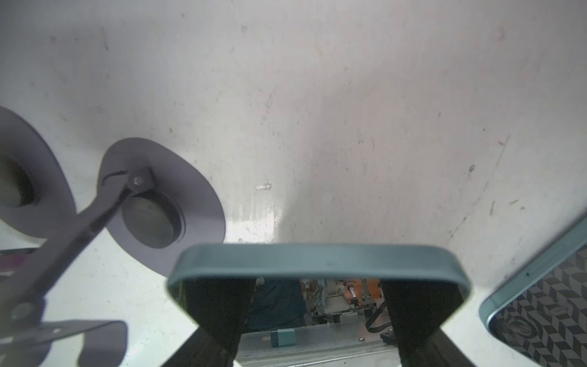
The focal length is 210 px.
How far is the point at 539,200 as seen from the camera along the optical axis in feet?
0.29

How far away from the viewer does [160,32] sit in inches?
3.60

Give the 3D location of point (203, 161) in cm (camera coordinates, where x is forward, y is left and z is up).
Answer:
(10.8, 5.8, 1.6)

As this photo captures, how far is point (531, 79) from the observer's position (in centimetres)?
7.7

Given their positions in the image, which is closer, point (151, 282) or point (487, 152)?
point (487, 152)

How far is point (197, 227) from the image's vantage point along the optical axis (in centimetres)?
12.1

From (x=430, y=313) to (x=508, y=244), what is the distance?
0.07 meters

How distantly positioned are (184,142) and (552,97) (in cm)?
16.2

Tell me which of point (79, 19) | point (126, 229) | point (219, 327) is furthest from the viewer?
point (126, 229)

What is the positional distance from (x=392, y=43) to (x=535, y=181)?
8.1cm

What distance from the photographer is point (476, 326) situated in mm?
113

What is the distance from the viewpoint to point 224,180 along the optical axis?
0.359 ft

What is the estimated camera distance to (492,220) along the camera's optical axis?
9.4 cm

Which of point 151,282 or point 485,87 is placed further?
point 151,282

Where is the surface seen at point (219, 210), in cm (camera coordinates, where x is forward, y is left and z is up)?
(11.6, 5.3, -1.0)

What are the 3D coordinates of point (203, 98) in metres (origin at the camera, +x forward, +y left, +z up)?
(0.098, 0.053, 0.043)

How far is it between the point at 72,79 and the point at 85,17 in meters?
0.03

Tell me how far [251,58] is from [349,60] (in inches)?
1.68

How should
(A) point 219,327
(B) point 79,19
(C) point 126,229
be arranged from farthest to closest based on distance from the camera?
(C) point 126,229
(B) point 79,19
(A) point 219,327

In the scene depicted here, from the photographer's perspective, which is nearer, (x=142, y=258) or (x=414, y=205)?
(x=414, y=205)

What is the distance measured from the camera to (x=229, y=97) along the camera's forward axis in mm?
96

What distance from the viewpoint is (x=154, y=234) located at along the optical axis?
0.12 m

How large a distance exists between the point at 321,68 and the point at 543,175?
10.3cm
